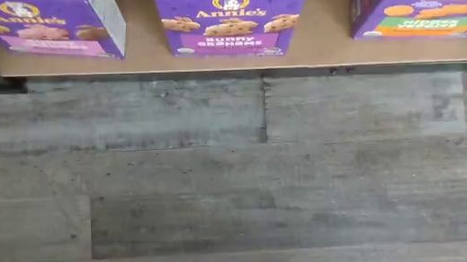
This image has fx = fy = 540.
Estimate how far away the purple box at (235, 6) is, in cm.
50.6
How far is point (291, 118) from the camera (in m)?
0.728
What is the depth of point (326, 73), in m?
0.731
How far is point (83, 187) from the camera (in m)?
0.725
